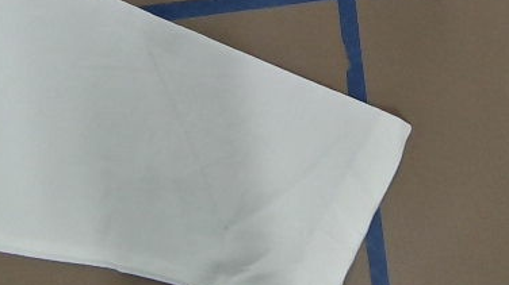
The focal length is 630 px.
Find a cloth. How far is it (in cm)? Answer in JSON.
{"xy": [20, 114], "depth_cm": 36.2}
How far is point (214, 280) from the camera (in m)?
0.354
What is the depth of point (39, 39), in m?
0.361
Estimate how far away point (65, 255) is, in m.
0.360
